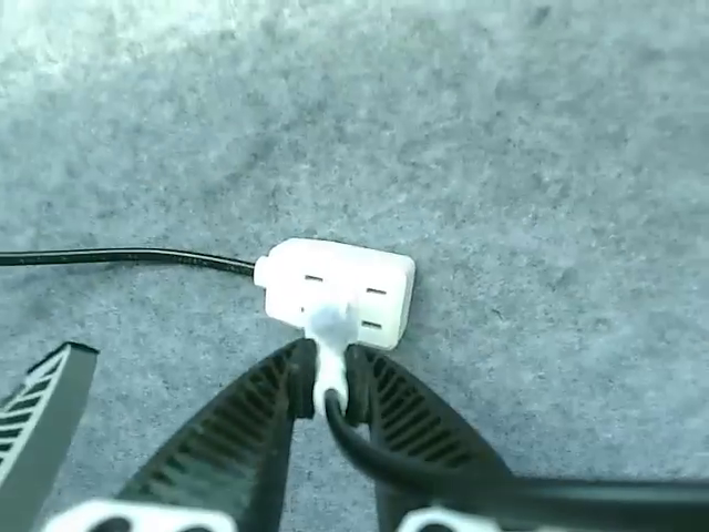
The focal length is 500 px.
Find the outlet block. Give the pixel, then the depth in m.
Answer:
[338, 283], 0.161 m

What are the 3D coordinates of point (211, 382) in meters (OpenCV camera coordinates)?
(-0.065, 0.048, 0.208)

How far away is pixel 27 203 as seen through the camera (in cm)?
19.5

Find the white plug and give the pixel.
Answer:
(329, 330)

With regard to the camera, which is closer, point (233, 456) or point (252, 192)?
point (233, 456)

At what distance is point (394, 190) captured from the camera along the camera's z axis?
0.17m

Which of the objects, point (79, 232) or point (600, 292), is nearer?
point (600, 292)

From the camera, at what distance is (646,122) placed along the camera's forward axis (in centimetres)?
15.5

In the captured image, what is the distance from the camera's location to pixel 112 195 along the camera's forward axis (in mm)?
189

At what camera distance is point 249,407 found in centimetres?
10.2

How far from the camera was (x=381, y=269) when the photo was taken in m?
0.16

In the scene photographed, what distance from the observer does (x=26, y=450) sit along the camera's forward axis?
0.13 meters

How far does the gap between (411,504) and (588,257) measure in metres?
0.12

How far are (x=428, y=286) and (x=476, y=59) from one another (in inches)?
3.04

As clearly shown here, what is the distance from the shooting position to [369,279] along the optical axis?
0.526 ft

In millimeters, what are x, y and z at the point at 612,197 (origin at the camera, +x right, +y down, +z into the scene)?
(80, -23, 163)

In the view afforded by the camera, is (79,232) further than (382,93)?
Yes

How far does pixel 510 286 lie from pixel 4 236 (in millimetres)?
199

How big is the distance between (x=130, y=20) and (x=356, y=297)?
4.77 inches
